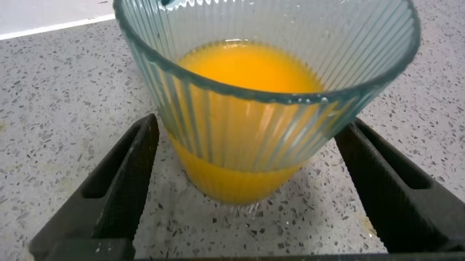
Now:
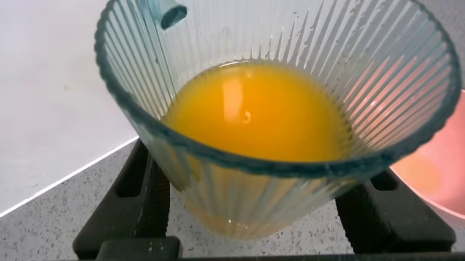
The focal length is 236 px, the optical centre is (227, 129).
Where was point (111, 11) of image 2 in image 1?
out of view
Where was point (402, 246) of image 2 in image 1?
on the gripper
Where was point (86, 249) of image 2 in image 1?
on the gripper
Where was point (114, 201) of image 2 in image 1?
on the gripper
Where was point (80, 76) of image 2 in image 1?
out of view
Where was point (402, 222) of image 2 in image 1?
on the gripper
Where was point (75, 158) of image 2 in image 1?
out of view
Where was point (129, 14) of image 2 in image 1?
out of view
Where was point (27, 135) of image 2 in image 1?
out of view
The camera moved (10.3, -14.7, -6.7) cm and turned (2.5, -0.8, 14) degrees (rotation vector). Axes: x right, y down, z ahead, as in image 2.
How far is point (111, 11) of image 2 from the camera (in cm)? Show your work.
In image 1: out of view, so can't triangulate
Estimated depth: about 6.9 cm
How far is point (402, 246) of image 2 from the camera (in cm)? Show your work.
In image 1: it moves with the camera, so can't triangulate
Estimated depth: about 6.2 cm
